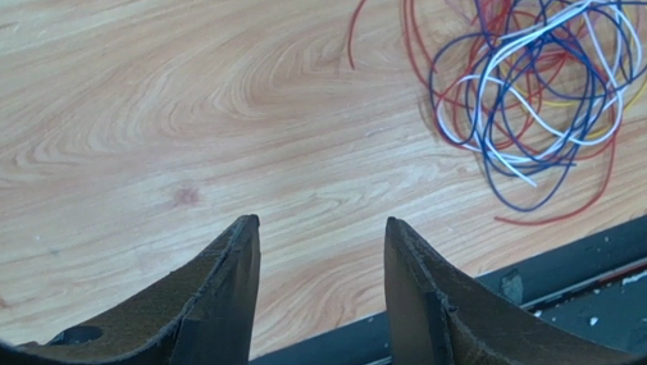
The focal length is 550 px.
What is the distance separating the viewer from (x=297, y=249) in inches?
14.54

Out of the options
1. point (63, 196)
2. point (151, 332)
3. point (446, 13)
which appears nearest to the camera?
point (151, 332)

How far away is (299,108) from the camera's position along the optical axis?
0.364 m

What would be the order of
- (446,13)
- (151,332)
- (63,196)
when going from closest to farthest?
1. (151,332)
2. (63,196)
3. (446,13)

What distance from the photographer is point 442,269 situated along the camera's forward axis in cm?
10.5

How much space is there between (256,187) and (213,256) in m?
0.252

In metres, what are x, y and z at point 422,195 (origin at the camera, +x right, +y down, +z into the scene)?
(0.067, 0.008, 0.378)

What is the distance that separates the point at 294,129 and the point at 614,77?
0.751 feet

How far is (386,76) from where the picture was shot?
0.370 meters

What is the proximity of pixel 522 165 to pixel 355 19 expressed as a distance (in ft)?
0.502

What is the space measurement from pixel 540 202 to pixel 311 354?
0.187 meters

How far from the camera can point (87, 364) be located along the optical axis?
4.2 centimetres

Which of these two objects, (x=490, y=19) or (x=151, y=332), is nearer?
(x=151, y=332)

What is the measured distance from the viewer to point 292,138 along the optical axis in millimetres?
364

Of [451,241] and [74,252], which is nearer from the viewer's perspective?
[74,252]

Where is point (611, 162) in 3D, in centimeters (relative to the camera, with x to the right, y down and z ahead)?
(20.7, -1.5, 39.3)

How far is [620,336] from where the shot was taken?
0.401 meters

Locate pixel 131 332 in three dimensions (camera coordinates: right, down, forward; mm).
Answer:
(-25, 20, 73)

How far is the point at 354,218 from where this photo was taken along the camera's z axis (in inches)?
14.68

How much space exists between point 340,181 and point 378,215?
0.116ft

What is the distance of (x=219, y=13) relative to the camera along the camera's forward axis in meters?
0.353

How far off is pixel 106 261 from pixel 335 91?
184 millimetres
